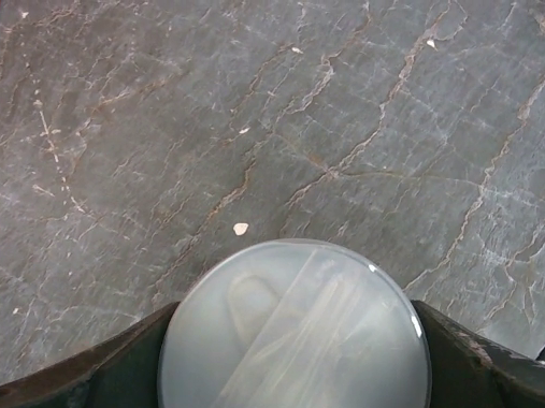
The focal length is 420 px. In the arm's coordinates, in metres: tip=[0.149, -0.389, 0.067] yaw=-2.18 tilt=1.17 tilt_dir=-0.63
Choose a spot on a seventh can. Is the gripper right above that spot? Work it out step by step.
Seventh can: at (293, 393)
Where the gripper would land: (295, 311)
Offset right in the picture ≈ -0.001 m
Offset up in the picture ≈ -0.028 m
Picture right, in the arm's axes = (cos(yaw), sin(yaw)) = (cos(-2.18), sin(-2.18)) = (-0.572, -0.820)
Picture up, in the arm's axes = (-sin(yaw), cos(yaw)) = (0.820, -0.572)
Move = offset right · picture right + offset up · picture up = -0.001 · (-0.572, -0.820) + (-0.028) · (0.820, -0.572) = (-0.022, 0.017) m
New position = tip + move = (0.149, -0.389) + (-0.022, 0.017) = (0.127, -0.372) m
Distance to move = √((-0.022)² + 0.017²) = 0.028 m
Lined up (within 0.02 m)? 0.028 ≥ 0.02, so no
